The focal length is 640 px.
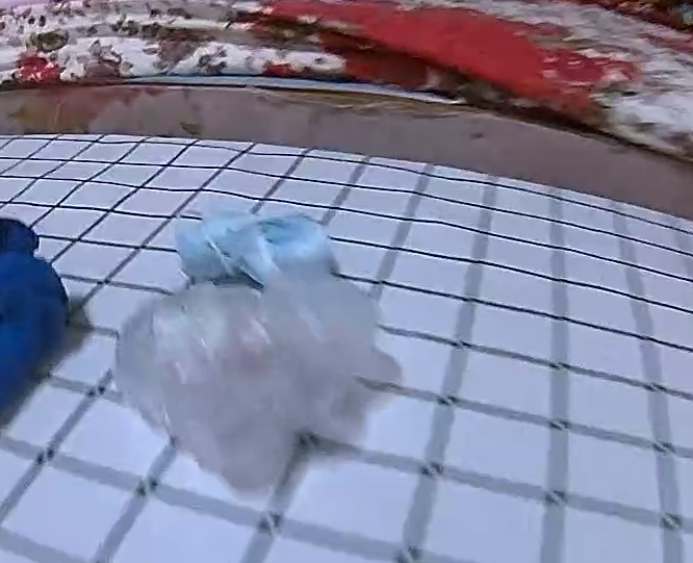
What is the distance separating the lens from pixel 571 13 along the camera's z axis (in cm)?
84.0

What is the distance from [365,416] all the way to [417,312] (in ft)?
0.25

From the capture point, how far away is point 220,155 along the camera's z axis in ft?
1.54

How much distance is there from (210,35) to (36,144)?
179 millimetres

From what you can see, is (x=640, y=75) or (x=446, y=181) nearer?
(x=446, y=181)

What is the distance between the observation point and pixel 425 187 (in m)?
0.43

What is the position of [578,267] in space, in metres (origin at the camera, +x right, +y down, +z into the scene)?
(0.130, -0.012, 0.347)

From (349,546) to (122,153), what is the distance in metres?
0.39

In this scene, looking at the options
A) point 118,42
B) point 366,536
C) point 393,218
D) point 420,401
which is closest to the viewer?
point 366,536

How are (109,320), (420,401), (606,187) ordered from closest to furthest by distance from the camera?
1. (420,401)
2. (109,320)
3. (606,187)

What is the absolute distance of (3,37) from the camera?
581 millimetres

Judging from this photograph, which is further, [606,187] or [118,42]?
[118,42]

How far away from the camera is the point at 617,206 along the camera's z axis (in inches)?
16.99

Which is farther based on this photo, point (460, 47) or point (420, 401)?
point (460, 47)

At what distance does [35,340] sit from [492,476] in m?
0.19

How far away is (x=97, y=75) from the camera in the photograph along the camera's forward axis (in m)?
0.55

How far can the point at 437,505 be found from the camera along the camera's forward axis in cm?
20.1

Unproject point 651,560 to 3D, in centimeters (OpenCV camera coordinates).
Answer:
(10.4, 8.7, 18.1)

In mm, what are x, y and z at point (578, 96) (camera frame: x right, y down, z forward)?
(182, -152, 471)

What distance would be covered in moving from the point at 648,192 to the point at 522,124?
0.12 meters

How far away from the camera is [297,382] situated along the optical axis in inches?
8.42

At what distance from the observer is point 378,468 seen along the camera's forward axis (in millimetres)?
214

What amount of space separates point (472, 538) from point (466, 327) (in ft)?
0.39
